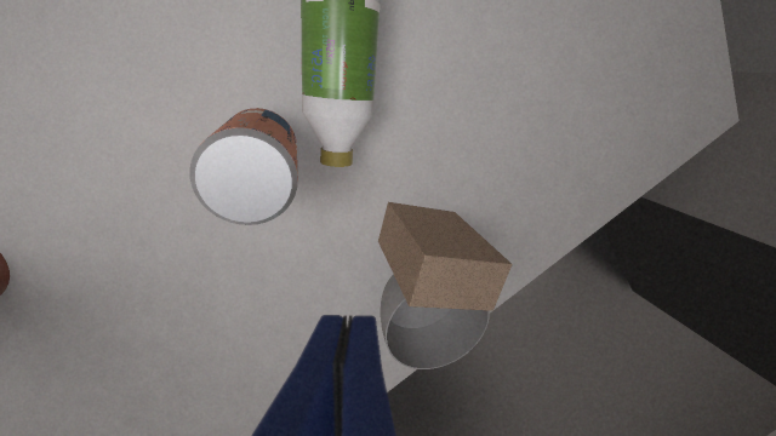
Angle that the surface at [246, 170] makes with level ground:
0 deg
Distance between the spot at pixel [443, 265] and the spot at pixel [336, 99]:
0.159 m
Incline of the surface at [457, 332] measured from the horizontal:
82 deg
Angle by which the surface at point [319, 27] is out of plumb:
53 deg
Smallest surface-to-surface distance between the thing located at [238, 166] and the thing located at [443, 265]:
0.111 m
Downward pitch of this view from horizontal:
63 deg
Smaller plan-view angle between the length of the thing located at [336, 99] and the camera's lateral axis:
85 deg
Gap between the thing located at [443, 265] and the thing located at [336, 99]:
0.069 m
